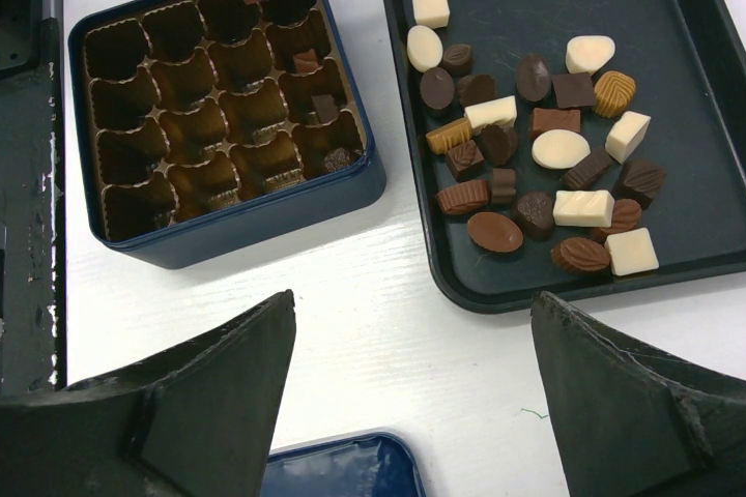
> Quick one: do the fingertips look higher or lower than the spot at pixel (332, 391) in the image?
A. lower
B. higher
B. higher
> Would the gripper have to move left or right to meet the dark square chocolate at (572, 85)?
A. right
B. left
A. right
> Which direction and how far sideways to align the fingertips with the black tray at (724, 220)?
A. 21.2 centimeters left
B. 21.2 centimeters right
B. 21.2 centimeters right
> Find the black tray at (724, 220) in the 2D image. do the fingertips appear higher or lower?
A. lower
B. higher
A. lower
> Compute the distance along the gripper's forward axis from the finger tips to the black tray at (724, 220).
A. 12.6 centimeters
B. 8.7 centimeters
A. 12.6 centimeters
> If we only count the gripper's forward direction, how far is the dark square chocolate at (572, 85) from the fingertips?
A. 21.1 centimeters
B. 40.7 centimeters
A. 21.1 centimeters
